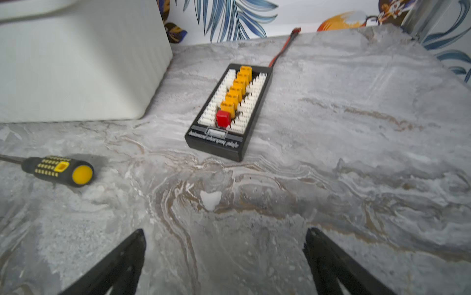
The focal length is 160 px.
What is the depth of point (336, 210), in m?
0.140
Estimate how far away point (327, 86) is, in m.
0.233
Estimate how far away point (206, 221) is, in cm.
14.6
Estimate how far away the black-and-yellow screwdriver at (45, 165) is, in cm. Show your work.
Real size ≈ 2.4 cm
Edge pixels: (43, 179), (48, 156)
Size in pixels = √((48 − 43)² + (179 − 156)²) = 24 px
Distance = focal length × real size ÷ size in pixels = 160 × 2.4 ÷ 24 = 16.0 cm
